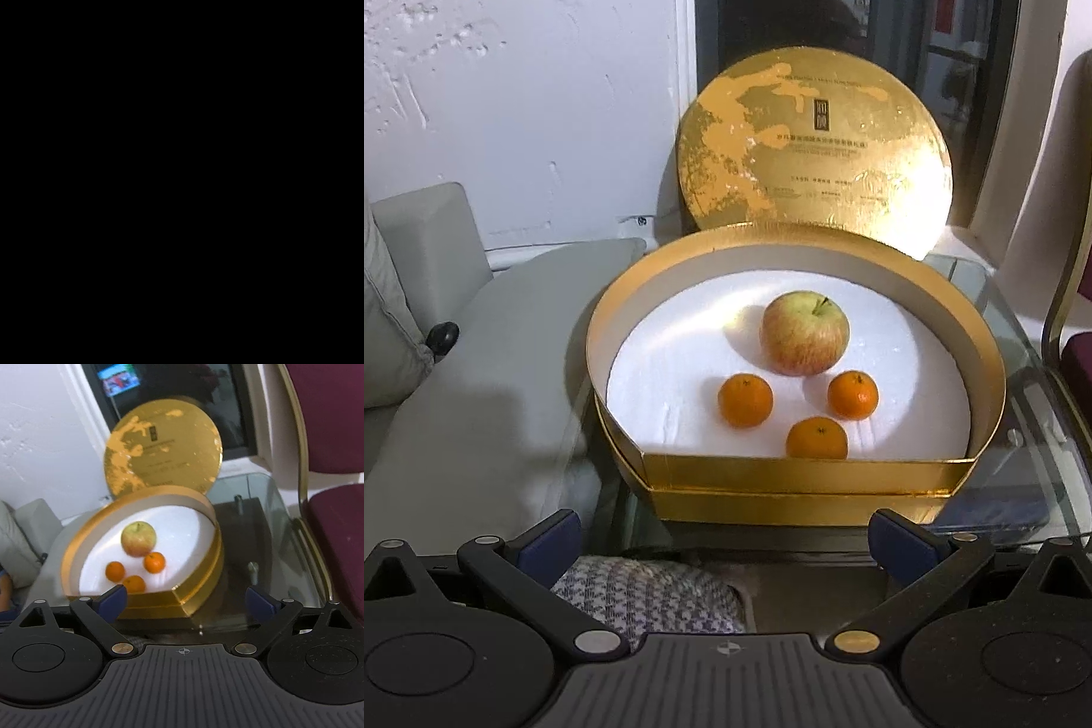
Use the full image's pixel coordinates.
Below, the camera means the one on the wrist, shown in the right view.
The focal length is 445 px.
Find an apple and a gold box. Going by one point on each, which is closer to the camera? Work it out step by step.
Apple: at (804, 332), depth ~ 36.0 cm
Gold box: at (801, 464), depth ~ 26.7 cm
Comparison: 26.7 < 36.0
Answer: gold box
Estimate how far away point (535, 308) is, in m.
0.475
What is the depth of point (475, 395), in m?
0.393
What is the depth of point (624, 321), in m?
0.419
